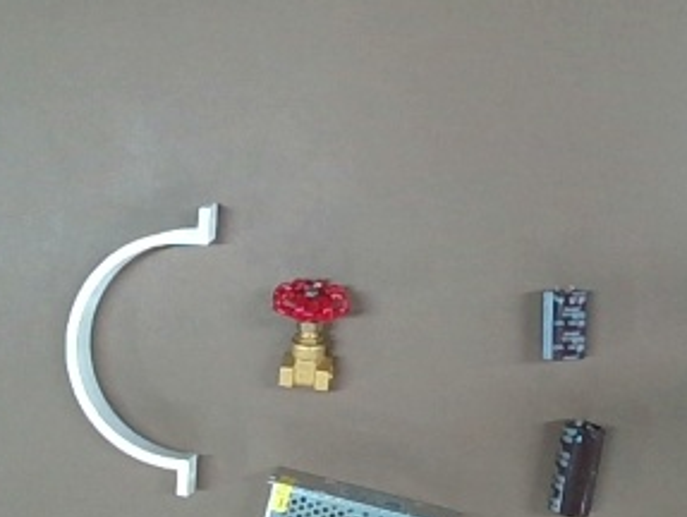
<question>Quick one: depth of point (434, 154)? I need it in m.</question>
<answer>0.641 m</answer>
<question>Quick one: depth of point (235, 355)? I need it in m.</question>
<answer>0.660 m</answer>
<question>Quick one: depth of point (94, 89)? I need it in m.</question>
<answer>0.666 m</answer>
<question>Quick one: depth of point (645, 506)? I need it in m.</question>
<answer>0.632 m</answer>
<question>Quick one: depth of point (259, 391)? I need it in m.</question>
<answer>0.659 m</answer>
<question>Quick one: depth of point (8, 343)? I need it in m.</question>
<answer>0.678 m</answer>
